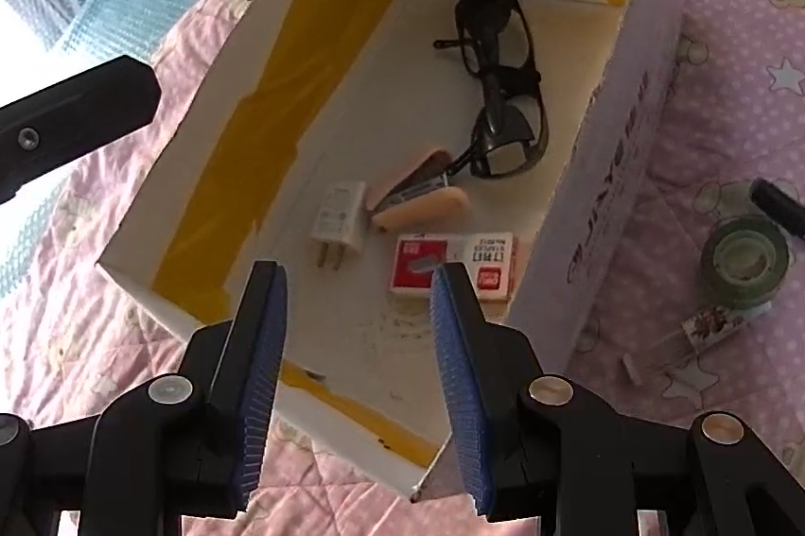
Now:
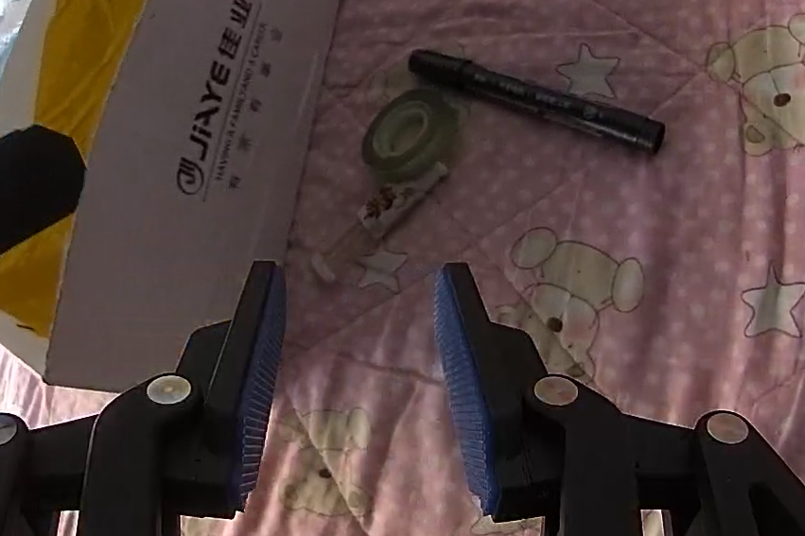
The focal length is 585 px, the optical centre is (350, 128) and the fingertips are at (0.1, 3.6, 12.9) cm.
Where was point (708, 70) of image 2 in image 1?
out of view
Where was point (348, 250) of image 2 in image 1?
[658, 357]
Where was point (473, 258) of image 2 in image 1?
[775, 395]
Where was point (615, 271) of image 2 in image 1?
out of view
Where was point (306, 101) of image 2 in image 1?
[636, 188]
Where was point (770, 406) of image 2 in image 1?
out of view
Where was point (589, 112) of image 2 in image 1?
out of view
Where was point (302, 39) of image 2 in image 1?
[651, 122]
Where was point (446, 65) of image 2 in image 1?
[791, 209]
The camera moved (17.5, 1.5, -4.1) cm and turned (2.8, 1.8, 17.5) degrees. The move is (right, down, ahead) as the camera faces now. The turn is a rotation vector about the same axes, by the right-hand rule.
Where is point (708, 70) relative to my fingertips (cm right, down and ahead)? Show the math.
Same point in image 1: out of view, so can't triangulate
Depth by eye ≈ 20.9 cm
Right of the camera ≈ 14.8 cm
Down from the camera ≈ -2.4 cm
From the fingertips = (right, down, depth) - fingertips = (14.8, -2.4, 20.9) - (0.1, 3.6, 12.9) = (14.7, -6.0, 8.0) cm
Would closing now pinch that exact spot? no
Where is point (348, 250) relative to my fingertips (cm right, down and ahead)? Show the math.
Same point in image 1: (658, 357)
Lens distortion: too large to triangulate
Depth by eye ≈ 28.7 cm
Right of the camera = (x - centre x) × depth / focal length = (348 - 350) × 28.7 / 585 = -0.1 cm
Down from the camera = (y - centre y) × depth / focal length = (250 - 128) × 28.7 / 585 = 6.0 cm
From the fingertips = (right, down, depth) - fingertips = (-0.1, 6.0, 28.7) - (0.1, 3.6, 12.9) = (-0.2, 2.4, 15.8) cm
Would closing now pinch that exact spot? no
